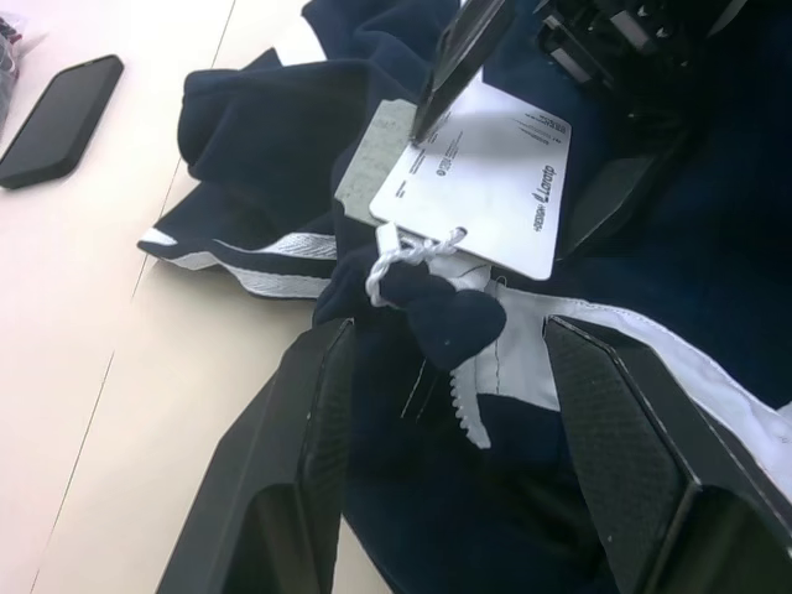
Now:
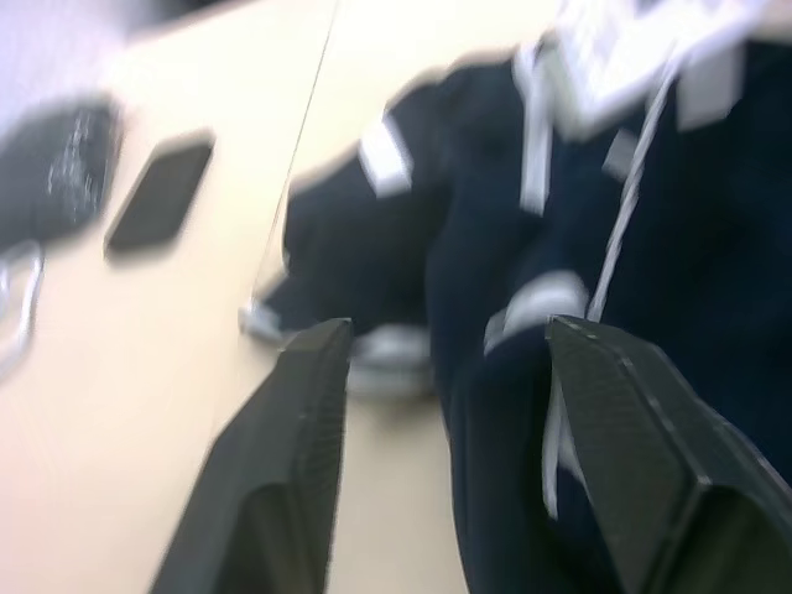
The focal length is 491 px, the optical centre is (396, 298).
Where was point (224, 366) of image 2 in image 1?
[124, 294]
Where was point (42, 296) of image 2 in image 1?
out of view
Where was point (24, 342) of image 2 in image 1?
out of view
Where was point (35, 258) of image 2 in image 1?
out of view
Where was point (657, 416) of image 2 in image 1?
on the gripper
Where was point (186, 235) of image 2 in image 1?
[89, 163]
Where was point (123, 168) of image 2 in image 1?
[20, 99]
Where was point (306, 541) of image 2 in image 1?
on the gripper
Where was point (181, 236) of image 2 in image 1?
[83, 165]
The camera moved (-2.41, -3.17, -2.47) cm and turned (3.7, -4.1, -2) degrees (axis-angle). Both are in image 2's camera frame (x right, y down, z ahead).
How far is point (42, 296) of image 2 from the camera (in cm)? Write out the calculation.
Same point in image 1: out of view, so can't triangulate
Depth by eye ≈ 42.0 cm
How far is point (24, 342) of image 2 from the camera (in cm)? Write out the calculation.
Same point in image 1: out of view, so can't triangulate
Depth by eye ≈ 39.1 cm
